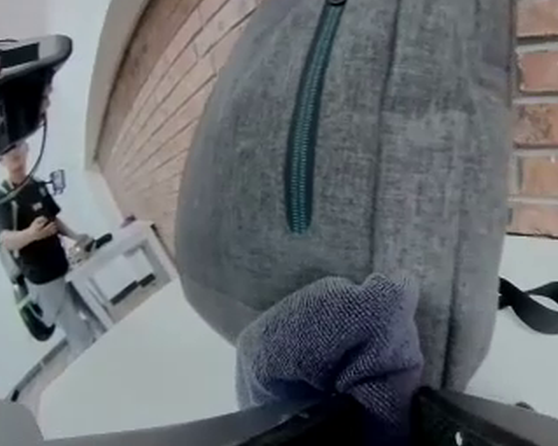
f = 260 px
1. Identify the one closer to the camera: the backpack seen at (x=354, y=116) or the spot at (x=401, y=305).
The spot at (x=401, y=305)
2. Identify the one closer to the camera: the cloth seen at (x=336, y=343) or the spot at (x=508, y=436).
The spot at (x=508, y=436)
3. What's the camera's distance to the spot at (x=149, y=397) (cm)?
About 31.1 cm
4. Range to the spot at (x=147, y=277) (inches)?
About 122.6 in
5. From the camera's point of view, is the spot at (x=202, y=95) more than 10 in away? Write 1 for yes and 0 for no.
1
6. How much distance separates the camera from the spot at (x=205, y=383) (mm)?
About 293 mm
